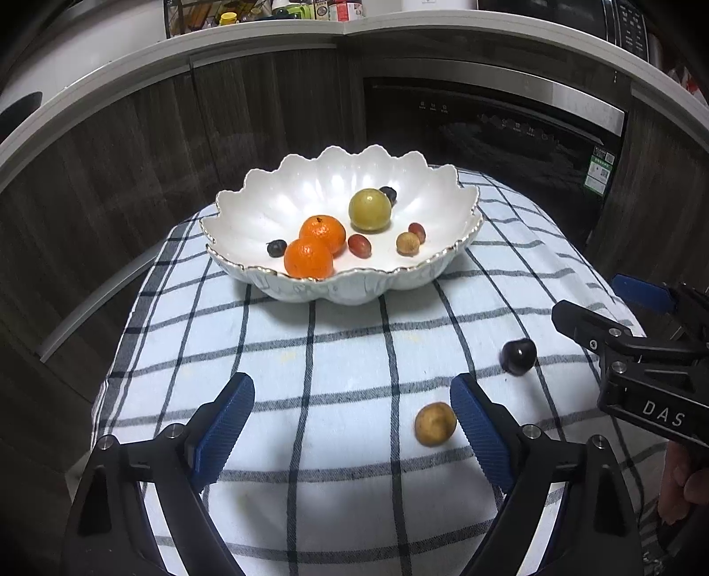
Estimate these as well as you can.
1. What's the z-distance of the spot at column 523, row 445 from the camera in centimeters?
6.2 centimeters
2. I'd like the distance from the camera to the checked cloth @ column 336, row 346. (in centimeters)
21.1 centimeters
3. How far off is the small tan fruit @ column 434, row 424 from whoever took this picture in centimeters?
14.1 centimeters
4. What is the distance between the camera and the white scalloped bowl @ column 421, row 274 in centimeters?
18.6 centimeters
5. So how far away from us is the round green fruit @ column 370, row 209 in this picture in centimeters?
27.7 centimeters
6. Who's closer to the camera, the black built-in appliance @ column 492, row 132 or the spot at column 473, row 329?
the spot at column 473, row 329
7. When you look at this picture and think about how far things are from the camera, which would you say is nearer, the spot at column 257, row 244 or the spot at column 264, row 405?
the spot at column 264, row 405
